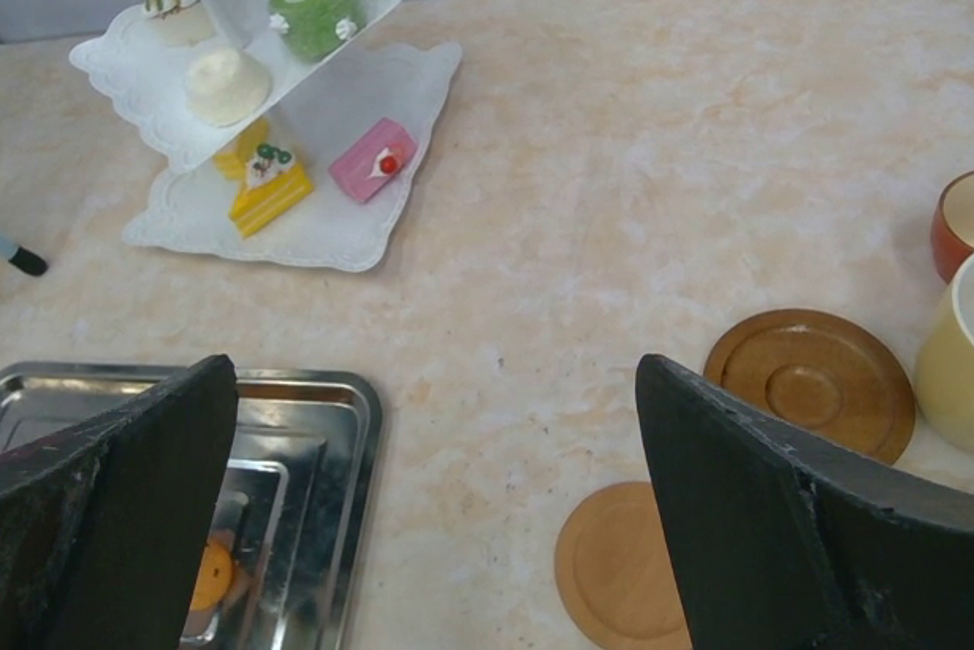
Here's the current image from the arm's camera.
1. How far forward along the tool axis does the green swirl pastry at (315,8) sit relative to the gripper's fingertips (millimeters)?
330
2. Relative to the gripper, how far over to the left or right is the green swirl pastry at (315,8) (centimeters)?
8.3 left
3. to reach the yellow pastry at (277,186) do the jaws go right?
No.
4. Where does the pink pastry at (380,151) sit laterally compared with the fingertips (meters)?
0.052 left
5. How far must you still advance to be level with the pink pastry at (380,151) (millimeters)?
341
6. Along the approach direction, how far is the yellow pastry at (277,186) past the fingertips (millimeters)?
333
